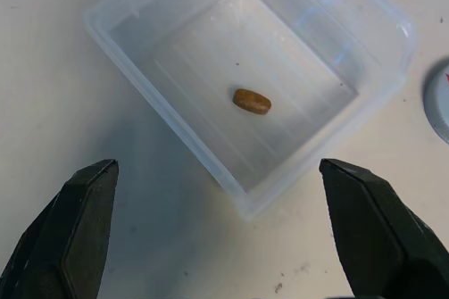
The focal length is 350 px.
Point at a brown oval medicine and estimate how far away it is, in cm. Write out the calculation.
Position in the image: (248, 100)
Edge pixels: (233, 94), (270, 109)
Apparent size = sqrt((270 - 233)^2 + (109 - 94)^2) = 40 px
Real size ≈ 1.9 cm
Distance = focal length * real size / apparent size = 350 * 1.9 / 40 = 16.6 cm
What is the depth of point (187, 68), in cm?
18.7
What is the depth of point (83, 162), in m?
0.18
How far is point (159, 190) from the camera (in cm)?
17.5
